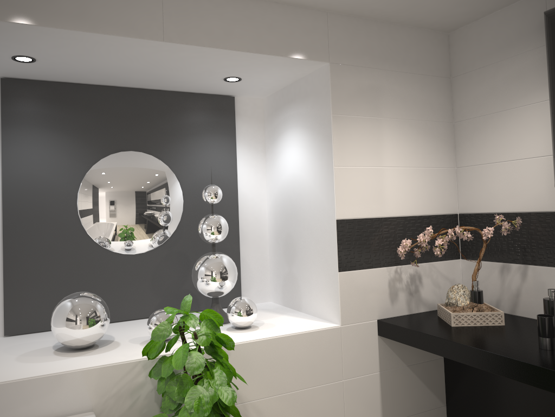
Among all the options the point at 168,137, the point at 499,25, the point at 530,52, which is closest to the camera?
the point at 530,52

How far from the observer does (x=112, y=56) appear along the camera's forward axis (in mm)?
2349

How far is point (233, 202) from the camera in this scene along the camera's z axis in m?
3.17

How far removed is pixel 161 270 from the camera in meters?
2.94

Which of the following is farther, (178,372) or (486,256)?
(486,256)

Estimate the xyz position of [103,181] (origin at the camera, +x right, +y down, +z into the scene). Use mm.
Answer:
(-1009, -64, 2783)

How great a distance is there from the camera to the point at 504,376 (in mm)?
1915

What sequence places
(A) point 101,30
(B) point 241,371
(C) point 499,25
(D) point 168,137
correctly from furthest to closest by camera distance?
(D) point 168,137
(C) point 499,25
(B) point 241,371
(A) point 101,30

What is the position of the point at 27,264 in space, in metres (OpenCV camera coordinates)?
(-1.36, 0.39, 2.62)

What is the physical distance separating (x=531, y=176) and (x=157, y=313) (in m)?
2.03

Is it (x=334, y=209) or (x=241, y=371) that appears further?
(x=334, y=209)

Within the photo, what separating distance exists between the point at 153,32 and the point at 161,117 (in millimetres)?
874

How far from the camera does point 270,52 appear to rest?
2428 mm

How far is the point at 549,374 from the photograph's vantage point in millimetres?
1746

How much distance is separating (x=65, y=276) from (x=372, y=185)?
5.86 ft

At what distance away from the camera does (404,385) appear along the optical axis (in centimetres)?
269

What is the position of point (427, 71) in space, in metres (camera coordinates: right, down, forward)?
(0.90, -0.73, 2.90)

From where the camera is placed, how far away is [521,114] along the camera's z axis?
2.56 m

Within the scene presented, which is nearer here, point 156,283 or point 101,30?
point 101,30

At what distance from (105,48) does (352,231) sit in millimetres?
1532

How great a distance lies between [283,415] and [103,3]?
6.81 ft

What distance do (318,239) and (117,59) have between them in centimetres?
142

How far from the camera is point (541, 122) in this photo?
8.06ft
